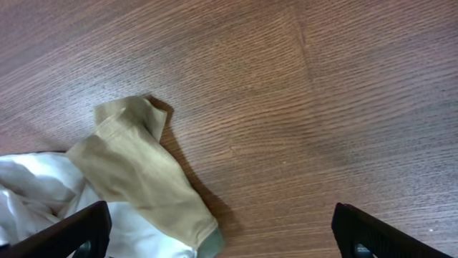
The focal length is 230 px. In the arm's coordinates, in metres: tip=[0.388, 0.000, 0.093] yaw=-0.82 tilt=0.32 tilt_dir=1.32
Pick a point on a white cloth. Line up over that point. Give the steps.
White cloth: pixel (46, 190)
Where the gripper would land: (249, 151)
Offset right in the image ≈ -0.216 m
Offset up in the image ≈ -0.057 m
Image right, in the arm's axes = (cos(yaw), sin(yaw)) = (cos(-0.82), sin(-0.82)) = (0.682, -0.731)
Image up, in the arm's axes = (-sin(yaw), cos(yaw)) = (0.731, 0.682)
Move = offset right · image right + offset up · image up = -0.216 · (0.682, -0.731) + (-0.057) · (0.731, 0.682) = (-0.189, 0.119) m
New position = tip + move = (0.388, 0.000) + (-0.189, 0.119) = (0.199, 0.119) m
Length of the move = √((-0.189)² + 0.119²) = 0.223 m
Already lined up (within 0.02 m)? 0.223 ≥ 0.02, so no
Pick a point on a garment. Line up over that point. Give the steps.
Garment: pixel (134, 174)
Where the gripper would land: (249, 151)
Offset right in the image ≈ -0.100 m
Offset up in the image ≈ -0.024 m
Image right, in the arm's axes = (cos(yaw), sin(yaw)) = (cos(-0.82), sin(-0.82)) = (0.682, -0.731)
Image up, in the arm's axes = (-sin(yaw), cos(yaw)) = (0.731, 0.682)
Move = offset right · image right + offset up · image up = -0.100 · (0.682, -0.731) + (-0.024) · (0.731, 0.682) = (-0.086, 0.057) m
New position = tip + move = (0.388, 0.000) + (-0.086, 0.057) = (0.302, 0.057) m
Length of the move = √((-0.086)² + 0.057²) = 0.103 m
Already lined up (within 0.02 m)? 0.103 ≥ 0.02, so no
